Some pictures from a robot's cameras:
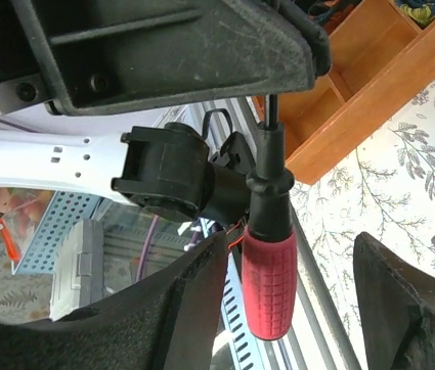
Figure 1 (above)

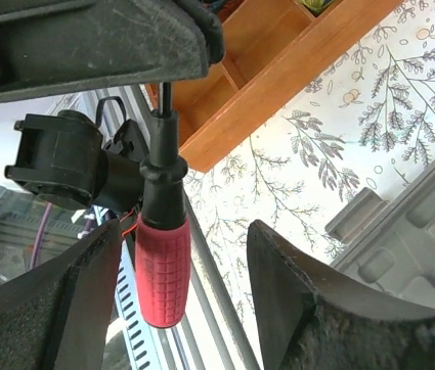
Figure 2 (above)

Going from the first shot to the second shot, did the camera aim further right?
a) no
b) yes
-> b
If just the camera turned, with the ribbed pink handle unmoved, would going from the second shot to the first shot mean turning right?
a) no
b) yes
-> a
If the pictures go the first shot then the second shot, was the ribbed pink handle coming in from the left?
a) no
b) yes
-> a
